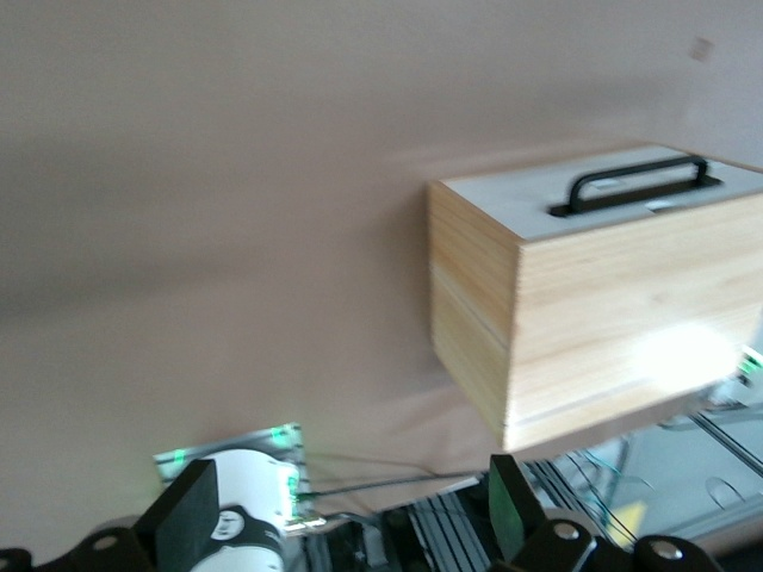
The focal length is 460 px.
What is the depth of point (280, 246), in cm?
53.8
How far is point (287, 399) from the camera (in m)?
0.652
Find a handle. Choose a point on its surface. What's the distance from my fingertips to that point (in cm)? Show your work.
Where the fingertips would meet: at (356, 465), depth: about 16.4 cm
Handle: at (578, 205), depth: about 43.7 cm
Forward = object depth - fingertip depth = 43.7 - 16.4 = 27.3 cm
Right of the fingertips: about 19.4 cm
Down from the fingertips: about -14.4 cm
Distance = sqrt(forward^2 + right^2 + down^2) = sqrt(27.3^2 + 19.4^2 + (-14.4)^2) = 36.5 cm
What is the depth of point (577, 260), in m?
0.414
